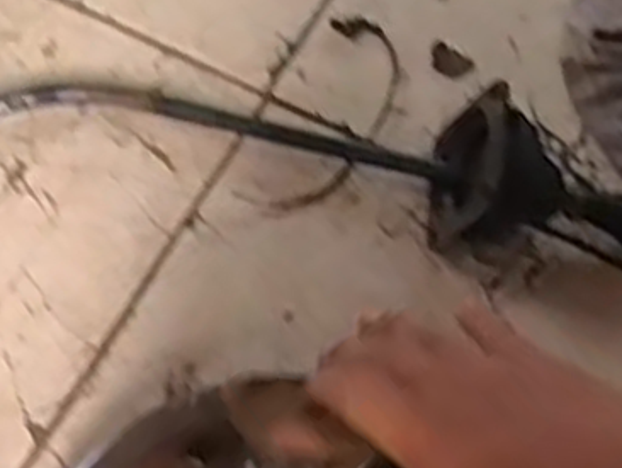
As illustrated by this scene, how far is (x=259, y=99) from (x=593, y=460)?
0.518 meters

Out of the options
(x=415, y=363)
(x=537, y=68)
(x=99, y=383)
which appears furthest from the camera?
(x=537, y=68)

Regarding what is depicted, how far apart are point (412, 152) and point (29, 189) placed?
29.3cm

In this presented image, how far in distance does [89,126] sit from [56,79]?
0.181ft

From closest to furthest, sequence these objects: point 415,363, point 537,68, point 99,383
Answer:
1. point 415,363
2. point 99,383
3. point 537,68

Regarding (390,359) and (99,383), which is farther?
(99,383)

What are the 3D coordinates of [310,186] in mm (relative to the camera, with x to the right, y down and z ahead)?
(-1, -36, 827)

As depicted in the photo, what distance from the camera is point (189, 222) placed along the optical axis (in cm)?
81.6

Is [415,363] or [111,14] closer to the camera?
[415,363]

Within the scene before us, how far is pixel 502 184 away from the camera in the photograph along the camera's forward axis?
730 mm

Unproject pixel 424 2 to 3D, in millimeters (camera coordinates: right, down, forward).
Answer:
(90, -185, 883)

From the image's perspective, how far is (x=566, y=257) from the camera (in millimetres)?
805

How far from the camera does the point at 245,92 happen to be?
85.9 centimetres

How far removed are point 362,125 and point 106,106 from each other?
0.200m

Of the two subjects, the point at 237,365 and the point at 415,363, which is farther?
the point at 237,365

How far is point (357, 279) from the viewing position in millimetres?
802

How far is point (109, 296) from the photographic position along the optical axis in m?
0.796

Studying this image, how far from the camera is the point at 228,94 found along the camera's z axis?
0.859m

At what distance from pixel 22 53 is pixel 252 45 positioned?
186 millimetres

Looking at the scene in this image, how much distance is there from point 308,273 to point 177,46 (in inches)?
8.55

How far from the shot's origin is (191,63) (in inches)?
34.13

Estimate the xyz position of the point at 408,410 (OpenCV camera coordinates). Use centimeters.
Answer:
(3.8, 6.9, 43.9)

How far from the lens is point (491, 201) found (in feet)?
2.390
